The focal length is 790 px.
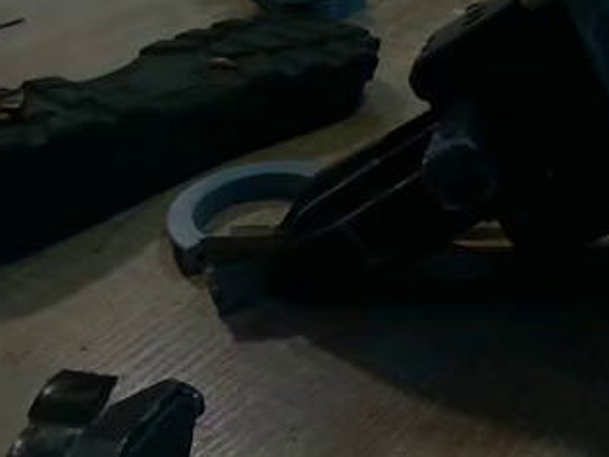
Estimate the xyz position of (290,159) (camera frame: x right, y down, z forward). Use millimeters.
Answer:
(-5, -27, 319)

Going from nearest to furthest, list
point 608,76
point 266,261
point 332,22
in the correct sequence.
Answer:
point 608,76 → point 266,261 → point 332,22

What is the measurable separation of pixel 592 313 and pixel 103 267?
146 mm

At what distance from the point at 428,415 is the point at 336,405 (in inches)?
0.84

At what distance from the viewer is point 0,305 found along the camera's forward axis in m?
0.238

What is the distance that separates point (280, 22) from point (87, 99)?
0.407ft

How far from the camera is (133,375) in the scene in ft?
0.653

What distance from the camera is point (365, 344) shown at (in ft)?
0.648

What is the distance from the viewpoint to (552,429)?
16.5 cm

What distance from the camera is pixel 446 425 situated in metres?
0.170

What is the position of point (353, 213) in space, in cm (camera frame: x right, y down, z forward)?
(1.3, -0.4, 19.8)

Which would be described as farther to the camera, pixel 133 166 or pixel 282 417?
pixel 133 166

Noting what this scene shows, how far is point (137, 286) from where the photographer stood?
0.238 m

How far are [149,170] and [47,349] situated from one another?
0.313 ft

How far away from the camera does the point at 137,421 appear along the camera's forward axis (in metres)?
0.085

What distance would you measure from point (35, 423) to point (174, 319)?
0.153ft

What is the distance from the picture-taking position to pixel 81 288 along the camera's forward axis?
0.794 feet

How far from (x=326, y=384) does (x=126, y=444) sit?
110mm

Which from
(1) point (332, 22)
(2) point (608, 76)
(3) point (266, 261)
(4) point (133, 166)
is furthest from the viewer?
(1) point (332, 22)

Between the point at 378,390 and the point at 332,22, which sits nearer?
the point at 378,390

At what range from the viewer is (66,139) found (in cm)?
26.8

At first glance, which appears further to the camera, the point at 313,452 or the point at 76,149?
the point at 76,149

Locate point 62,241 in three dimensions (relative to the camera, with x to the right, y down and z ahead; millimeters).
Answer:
(-80, 5, 271)
